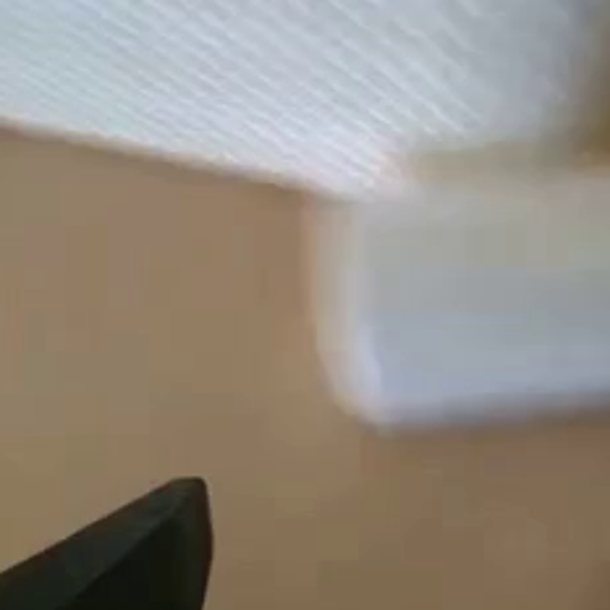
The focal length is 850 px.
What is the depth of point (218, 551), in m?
0.163
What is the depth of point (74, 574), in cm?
7.7
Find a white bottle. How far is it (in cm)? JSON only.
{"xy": [538, 291], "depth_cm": 15.3}
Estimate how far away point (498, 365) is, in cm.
15.7
